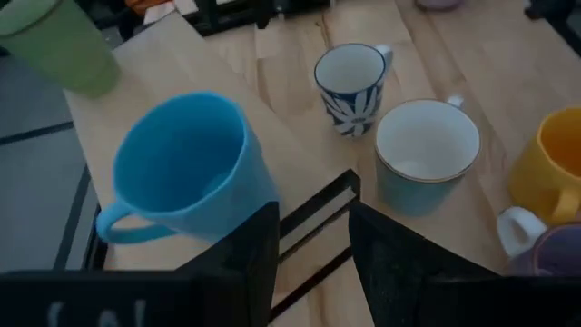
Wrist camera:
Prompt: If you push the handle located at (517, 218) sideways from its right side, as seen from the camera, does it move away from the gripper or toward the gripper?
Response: toward the gripper

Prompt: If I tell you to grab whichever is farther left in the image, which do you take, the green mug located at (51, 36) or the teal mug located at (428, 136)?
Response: the green mug

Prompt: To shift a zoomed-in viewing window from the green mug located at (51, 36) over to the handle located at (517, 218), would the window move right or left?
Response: right

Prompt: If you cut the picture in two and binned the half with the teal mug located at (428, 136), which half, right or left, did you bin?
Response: right

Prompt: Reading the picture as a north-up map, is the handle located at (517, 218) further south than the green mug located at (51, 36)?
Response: yes

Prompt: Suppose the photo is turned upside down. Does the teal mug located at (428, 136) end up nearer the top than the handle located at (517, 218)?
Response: no

